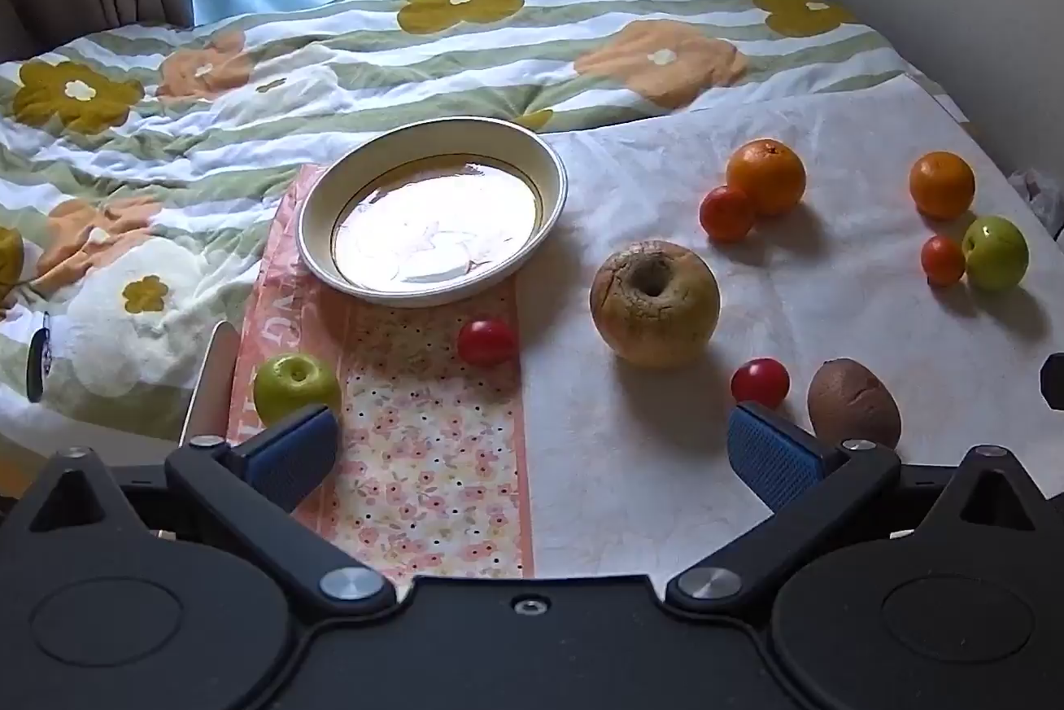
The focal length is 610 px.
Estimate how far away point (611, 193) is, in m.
0.463
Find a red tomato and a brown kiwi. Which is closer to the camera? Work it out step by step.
Red tomato: at (486, 343), depth: about 35.4 cm
Brown kiwi: at (848, 401), depth: about 28.4 cm
Compare the depths: 28.4 < 35.4
Answer: brown kiwi
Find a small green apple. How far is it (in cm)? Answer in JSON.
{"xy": [992, 243], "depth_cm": 33.5}
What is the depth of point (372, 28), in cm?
114.2
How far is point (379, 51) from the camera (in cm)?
108.6
